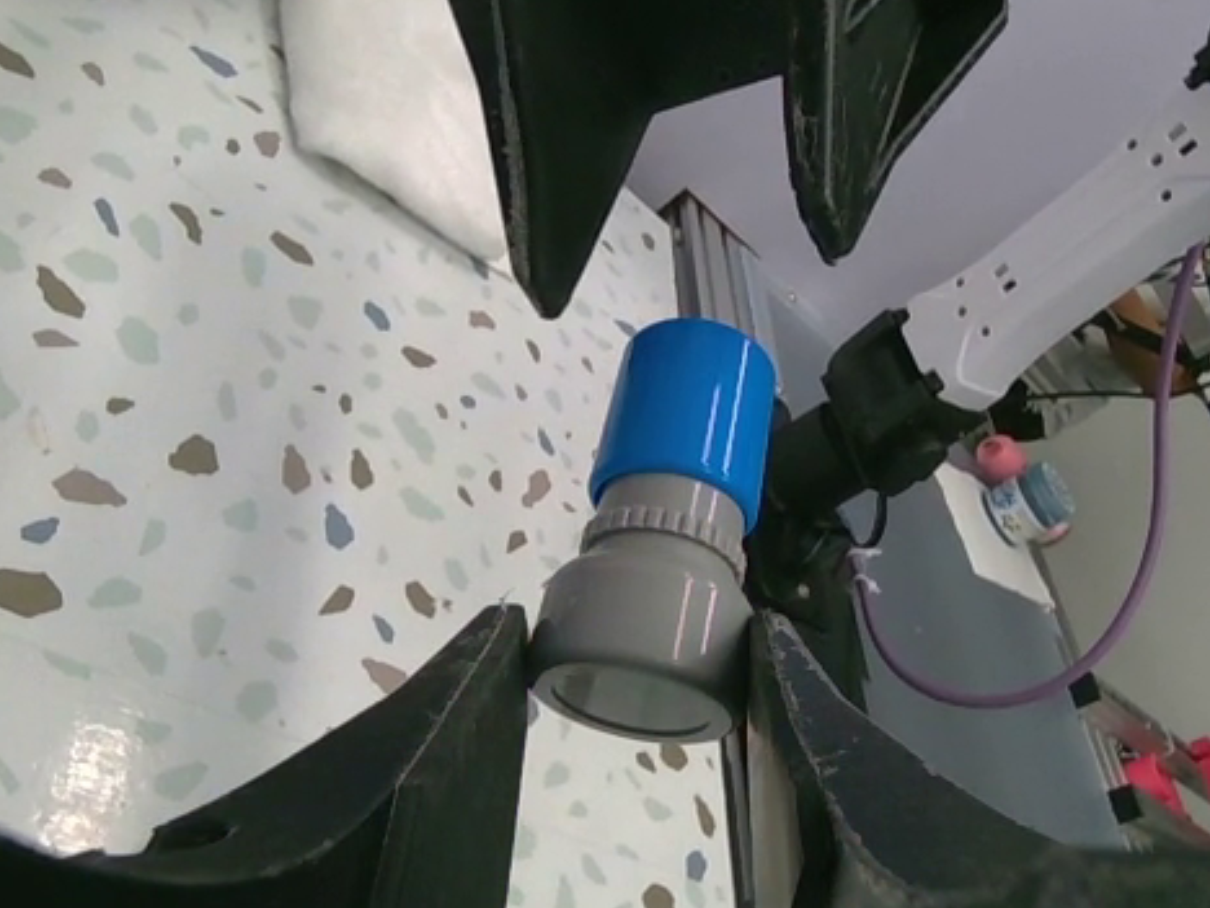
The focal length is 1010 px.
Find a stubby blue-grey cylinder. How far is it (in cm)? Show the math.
Position in the image: (689, 415)
Opposite edges: (610, 404), (765, 433)
Apparent span = sqrt((765 - 610)^2 + (433 - 404)^2) = 158 px
Actual span: about 2.6 cm
Depth = focal length * actual span / apparent span = 1010 * 2.6 / 158 = 16.6 cm
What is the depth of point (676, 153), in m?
0.810
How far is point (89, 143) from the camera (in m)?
0.376
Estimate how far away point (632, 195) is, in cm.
76.1
